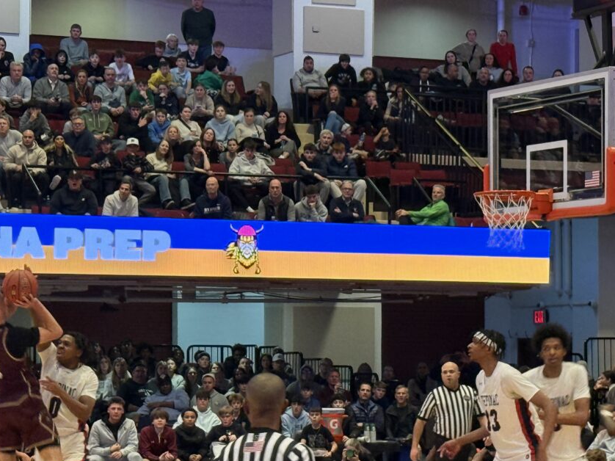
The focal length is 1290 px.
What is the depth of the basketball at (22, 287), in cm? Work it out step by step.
Edge pixels: (19, 268), (19, 304)
Physical size ≈ 25.1 cm
Size in pixels = 304 − 268 = 36 px
Depth = focal length × physical size / size in pixels = 1290 × 25.1 / 36 = 899.4 cm
